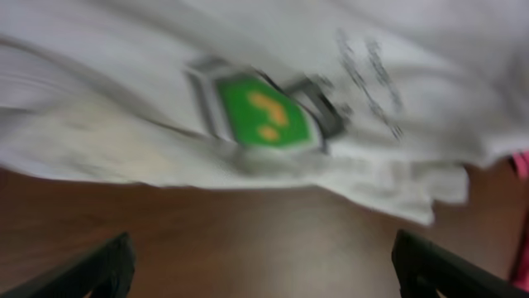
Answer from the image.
Give the lateral move that would center the gripper on the white cloth seen at (x=79, y=136).
Options: 12.5 centimetres left | 12.5 centimetres right
-> 12.5 centimetres left
In this picture, how far from the camera is the white cloth seen at (x=79, y=136)?
Options: 85.4 centimetres | 8.2 centimetres | 39.1 centimetres | 17.9 centimetres
-> 17.9 centimetres
